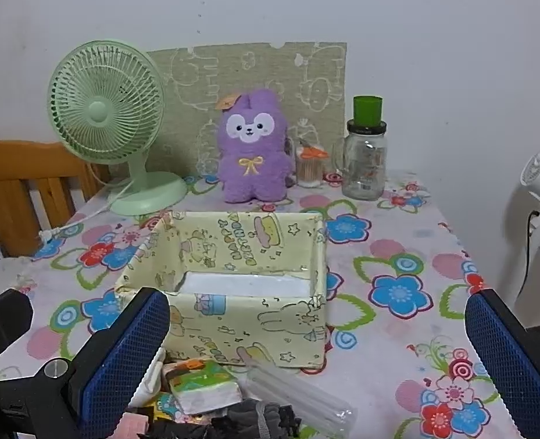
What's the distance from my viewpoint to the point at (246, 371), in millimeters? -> 339 mm
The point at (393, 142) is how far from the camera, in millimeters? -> 729 mm
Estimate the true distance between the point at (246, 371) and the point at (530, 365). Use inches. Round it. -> 12 in
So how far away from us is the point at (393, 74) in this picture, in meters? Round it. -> 0.66 m
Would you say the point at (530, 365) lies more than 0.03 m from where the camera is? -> yes
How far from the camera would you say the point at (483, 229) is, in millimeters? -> 813 mm
